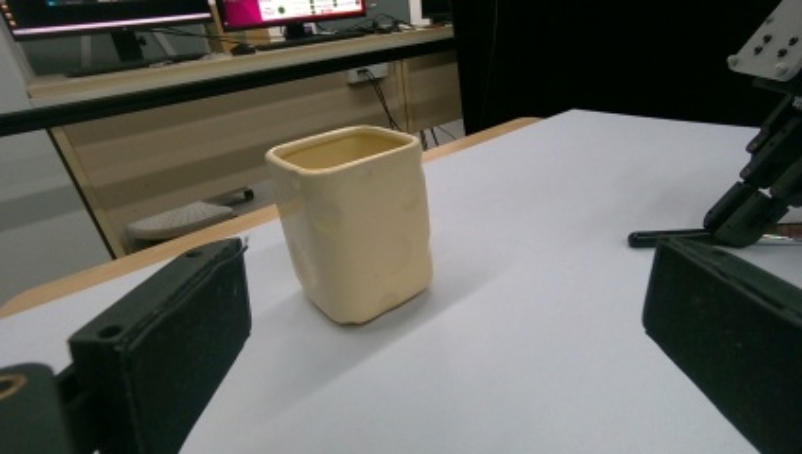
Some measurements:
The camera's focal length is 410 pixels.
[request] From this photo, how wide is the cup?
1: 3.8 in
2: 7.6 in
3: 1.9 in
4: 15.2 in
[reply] 1
